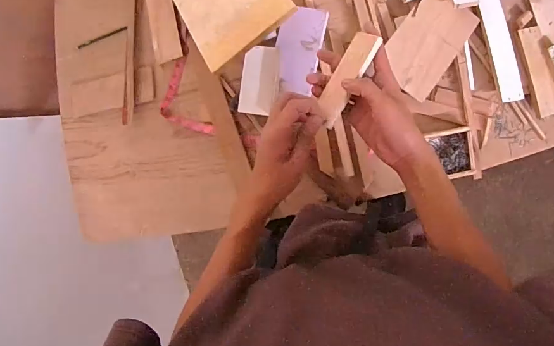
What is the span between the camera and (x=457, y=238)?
1.460 feet

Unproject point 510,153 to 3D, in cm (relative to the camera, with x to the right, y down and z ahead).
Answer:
(48.0, -2.2, 70.2)

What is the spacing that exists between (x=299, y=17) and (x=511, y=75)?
1.451 ft

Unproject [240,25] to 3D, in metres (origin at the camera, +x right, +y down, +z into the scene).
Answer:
(-0.061, -0.232, 0.586)

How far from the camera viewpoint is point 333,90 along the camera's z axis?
458mm

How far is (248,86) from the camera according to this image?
0.719 metres

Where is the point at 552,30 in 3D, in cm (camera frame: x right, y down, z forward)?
(58.5, -27.6, 63.2)

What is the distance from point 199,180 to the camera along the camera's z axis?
790 millimetres

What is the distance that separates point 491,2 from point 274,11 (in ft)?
1.462

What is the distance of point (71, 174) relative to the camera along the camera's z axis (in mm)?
859

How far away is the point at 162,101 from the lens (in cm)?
79.0

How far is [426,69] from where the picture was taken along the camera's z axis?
0.684m

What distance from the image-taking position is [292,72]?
0.710 m

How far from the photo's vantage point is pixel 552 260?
1563mm
